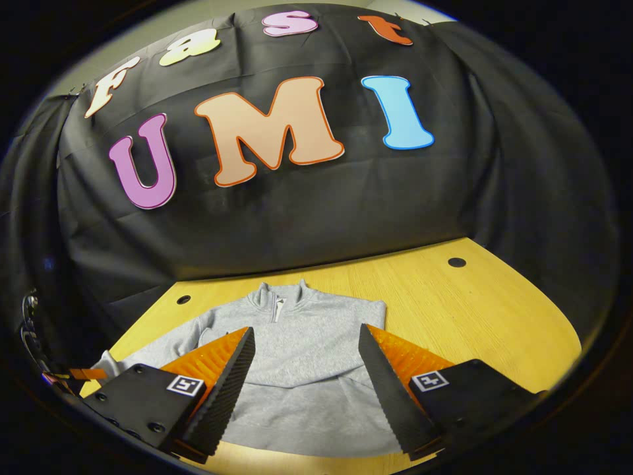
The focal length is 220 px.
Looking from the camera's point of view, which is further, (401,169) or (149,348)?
(401,169)

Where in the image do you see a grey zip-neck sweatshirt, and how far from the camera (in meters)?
(304, 343), 0.336 meters

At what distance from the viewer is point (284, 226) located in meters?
0.59

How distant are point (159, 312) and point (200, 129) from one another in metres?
0.64

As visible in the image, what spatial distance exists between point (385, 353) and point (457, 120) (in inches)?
30.38

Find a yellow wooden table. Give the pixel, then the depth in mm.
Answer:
(475, 310), 324 mm

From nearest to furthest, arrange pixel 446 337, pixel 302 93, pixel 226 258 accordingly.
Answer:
pixel 446 337 < pixel 302 93 < pixel 226 258

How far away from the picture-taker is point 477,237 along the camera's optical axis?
60.0 cm

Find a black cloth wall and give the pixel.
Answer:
[304,210]

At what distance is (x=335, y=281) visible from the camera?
0.55 m

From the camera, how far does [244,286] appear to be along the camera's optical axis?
0.58 meters

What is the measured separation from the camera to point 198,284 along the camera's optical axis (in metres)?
0.64

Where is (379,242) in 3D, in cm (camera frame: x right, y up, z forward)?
(18.7, -1.6, 60.7)

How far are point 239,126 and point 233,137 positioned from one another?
41 millimetres

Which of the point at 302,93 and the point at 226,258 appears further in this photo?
the point at 226,258

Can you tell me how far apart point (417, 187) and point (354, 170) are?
19.3 cm

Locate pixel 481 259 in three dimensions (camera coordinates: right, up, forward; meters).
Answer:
(0.478, -0.067, 0.472)

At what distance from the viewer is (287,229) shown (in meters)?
0.60

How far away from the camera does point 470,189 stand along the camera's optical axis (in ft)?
1.78

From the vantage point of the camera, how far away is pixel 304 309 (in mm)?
442
